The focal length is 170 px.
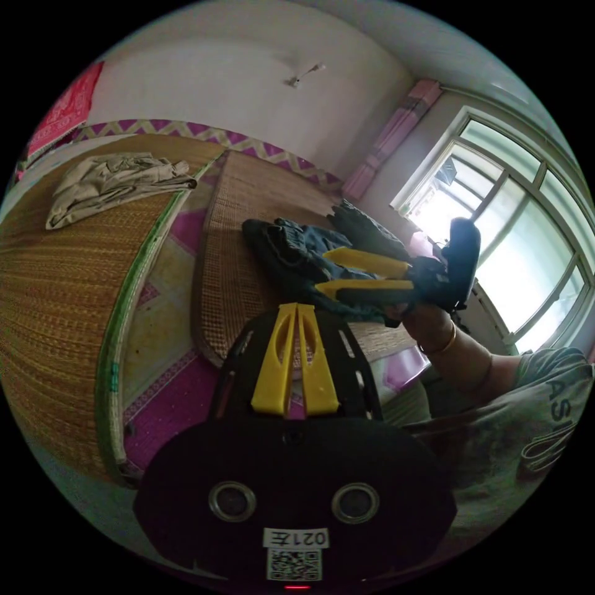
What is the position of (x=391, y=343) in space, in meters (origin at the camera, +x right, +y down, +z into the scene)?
(0.271, 0.123, 0.480)

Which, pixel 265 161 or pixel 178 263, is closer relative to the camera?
pixel 178 263

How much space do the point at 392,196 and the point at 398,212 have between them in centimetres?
22.2

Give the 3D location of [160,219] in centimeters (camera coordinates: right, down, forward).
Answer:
(-34.0, -19.9, 30.9)

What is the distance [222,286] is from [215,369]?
157 millimetres

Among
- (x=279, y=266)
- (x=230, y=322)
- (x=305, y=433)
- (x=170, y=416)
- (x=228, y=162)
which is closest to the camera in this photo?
(x=305, y=433)

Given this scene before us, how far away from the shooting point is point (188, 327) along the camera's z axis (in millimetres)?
242

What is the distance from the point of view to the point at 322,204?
4.074ft

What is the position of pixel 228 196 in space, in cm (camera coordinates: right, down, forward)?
(-28.2, -40.7, 56.6)

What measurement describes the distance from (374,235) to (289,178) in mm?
1155

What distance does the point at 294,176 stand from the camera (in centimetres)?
161.6

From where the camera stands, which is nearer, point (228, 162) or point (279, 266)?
point (279, 266)

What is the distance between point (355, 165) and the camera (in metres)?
2.017

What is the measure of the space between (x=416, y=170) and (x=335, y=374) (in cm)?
251.1

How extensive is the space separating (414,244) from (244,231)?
4.619 ft

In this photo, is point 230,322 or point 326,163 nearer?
point 230,322

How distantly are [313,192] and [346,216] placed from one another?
82.6 cm

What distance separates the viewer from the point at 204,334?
235 millimetres

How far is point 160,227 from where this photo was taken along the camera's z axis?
299 millimetres

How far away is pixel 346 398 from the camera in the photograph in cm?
6.3

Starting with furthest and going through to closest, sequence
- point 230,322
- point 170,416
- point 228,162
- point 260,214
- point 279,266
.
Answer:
point 228,162 > point 260,214 > point 279,266 > point 230,322 > point 170,416

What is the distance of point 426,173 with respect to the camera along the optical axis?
4.733 ft

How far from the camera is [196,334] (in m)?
0.235
